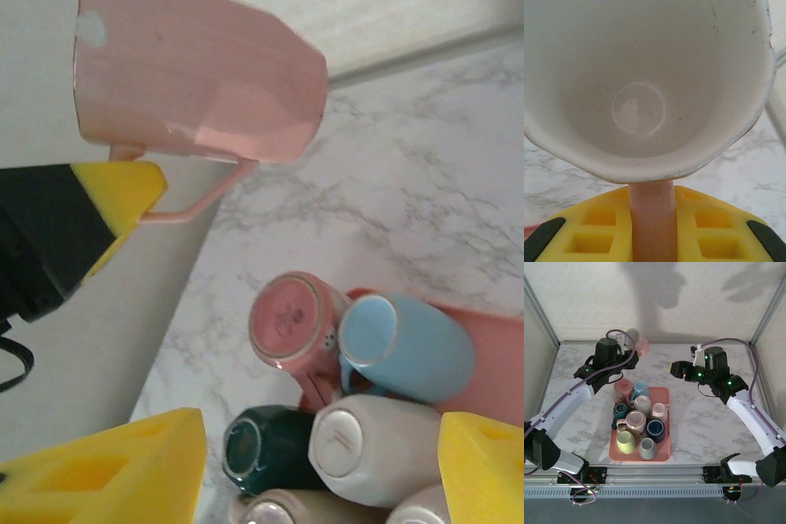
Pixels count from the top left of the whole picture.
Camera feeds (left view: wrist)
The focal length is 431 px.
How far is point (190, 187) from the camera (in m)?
0.796
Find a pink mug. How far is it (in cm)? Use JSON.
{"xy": [200, 82], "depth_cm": 18.5}
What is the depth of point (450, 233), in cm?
43.8
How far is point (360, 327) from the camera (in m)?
0.334
